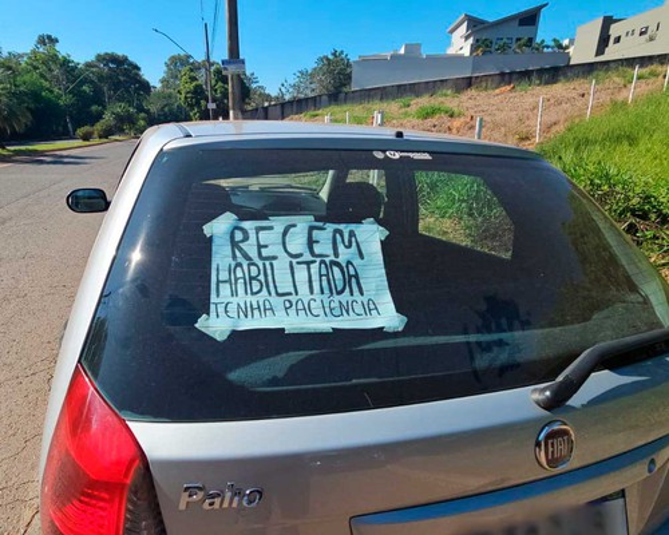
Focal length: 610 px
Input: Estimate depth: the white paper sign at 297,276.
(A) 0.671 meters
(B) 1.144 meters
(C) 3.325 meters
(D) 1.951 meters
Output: B
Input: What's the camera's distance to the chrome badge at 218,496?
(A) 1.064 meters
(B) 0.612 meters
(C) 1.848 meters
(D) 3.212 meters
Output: A
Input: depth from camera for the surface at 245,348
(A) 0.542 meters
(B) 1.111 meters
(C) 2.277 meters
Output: B
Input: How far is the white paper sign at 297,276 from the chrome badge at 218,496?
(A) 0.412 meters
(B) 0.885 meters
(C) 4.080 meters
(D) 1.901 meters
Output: A
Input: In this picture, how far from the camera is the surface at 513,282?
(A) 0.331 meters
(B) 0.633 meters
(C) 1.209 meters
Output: C
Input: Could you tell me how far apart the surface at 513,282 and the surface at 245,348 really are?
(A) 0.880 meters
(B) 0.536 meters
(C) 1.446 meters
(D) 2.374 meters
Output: B
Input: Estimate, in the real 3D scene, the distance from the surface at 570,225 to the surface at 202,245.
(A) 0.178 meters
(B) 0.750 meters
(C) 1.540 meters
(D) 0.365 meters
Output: B
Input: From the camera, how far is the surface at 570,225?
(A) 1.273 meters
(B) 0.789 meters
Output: A
